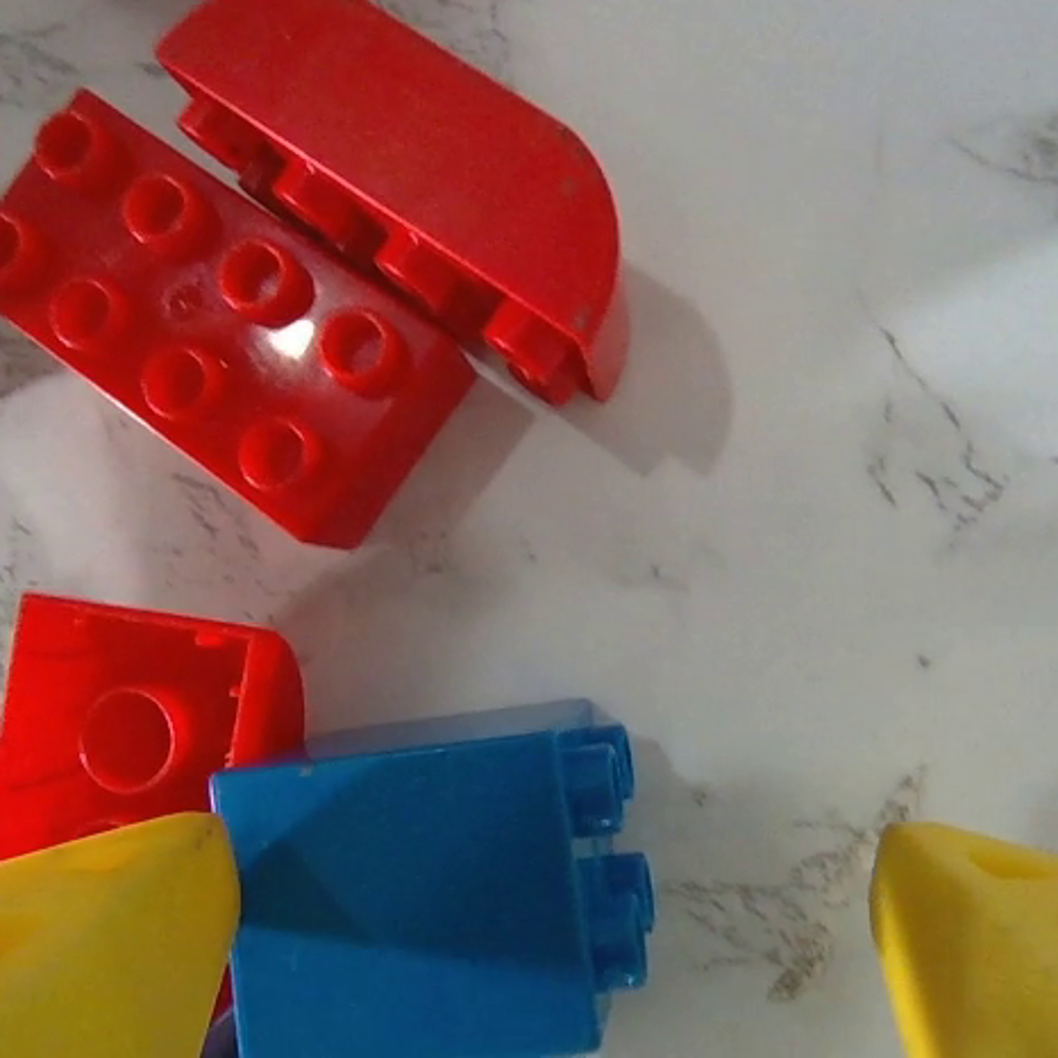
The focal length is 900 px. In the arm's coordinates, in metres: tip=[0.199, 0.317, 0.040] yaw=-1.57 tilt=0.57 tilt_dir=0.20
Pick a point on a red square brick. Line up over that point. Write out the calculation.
Red square brick: pixel (128, 727)
Going straight down, the gripper lands at: (554, 865)
Error right in the picture ≈ -0.053 m
Error up in the picture ≈ 0.013 m
Picture right, in the arm's axes = (cos(yaw), sin(yaw)) = (cos(-1.57), sin(-1.57)) = (0.001, -1.000)
Picture up, in the arm's axes = (-sin(yaw), cos(yaw)) = (1.000, 0.001)
Move = error right × picture right + error up × picture up = -0.053 × (0.001, -1.000) + 0.013 × (1.000, 0.001) = (0.013, 0.053) m
New position = tip + move = (0.199, 0.317) + (0.013, 0.053) = (0.212, 0.370) m
Length of the move = √(0.013² + 0.053²) = 0.055 m
Lined up to begin with (within 0.02 m)? 0.055 ≥ 0.02, so no
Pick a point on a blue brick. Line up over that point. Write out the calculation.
Blue brick: pixel (425, 888)
Going straight down, the gripper lands at: (554, 865)
Error right in the picture ≈ -0.013 m
Error up in the picture ≈ -0.002 m
Picture right, in the arm's axes = (cos(yaw), sin(yaw)) = (cos(-1.57), sin(-1.57)) = (0.001, -1.000)
Picture up, in the arm's axes = (-sin(yaw), cos(yaw)) = (1.000, 0.001)
Move = error right × picture right + error up × picture up = -0.013 × (0.001, -1.000) + (-0.002) × (1.000, 0.001) = (-0.002, 0.013) m
New position = tip + move = (0.199, 0.317) + (-0.002, 0.013) = (0.197, 0.330) m
Length of the move = √((-0.002)² + 0.013²) = 0.013 m
Lined up to begin with (within 0.02 m)? 0.013 < 0.02, so yes
